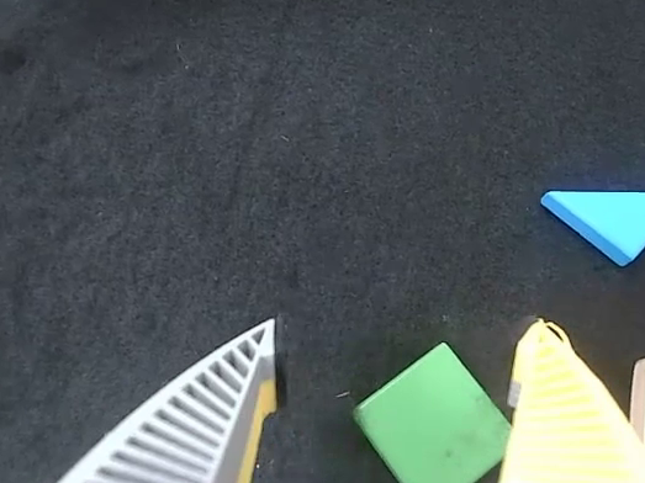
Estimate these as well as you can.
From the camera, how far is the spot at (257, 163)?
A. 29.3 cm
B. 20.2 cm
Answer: B.
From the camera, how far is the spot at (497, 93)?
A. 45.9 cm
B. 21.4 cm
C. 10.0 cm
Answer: B.
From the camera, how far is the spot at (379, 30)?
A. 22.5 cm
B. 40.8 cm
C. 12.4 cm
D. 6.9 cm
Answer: A.
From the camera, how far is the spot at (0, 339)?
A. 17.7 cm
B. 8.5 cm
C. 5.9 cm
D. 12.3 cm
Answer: A.
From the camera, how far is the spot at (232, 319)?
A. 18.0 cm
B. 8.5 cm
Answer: A.
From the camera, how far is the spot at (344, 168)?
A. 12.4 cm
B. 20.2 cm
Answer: B.
